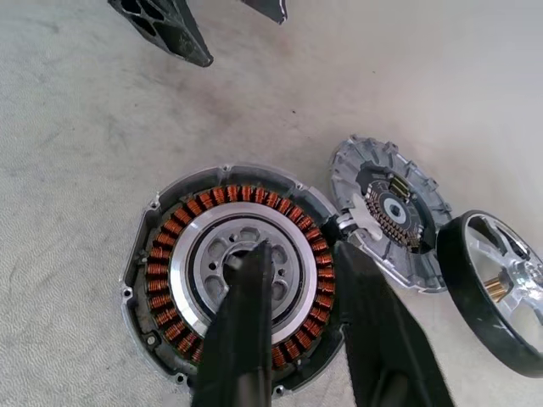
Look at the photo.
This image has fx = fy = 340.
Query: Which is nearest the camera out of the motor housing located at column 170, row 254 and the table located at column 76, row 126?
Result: the motor housing
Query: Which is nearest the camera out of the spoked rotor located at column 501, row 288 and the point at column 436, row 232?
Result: the spoked rotor located at column 501, row 288
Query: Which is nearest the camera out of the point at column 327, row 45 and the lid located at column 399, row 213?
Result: the lid located at column 399, row 213
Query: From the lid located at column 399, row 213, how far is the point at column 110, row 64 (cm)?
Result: 17.0 cm
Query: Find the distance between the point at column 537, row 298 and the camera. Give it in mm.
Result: 152 mm
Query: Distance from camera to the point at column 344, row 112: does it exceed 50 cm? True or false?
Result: false
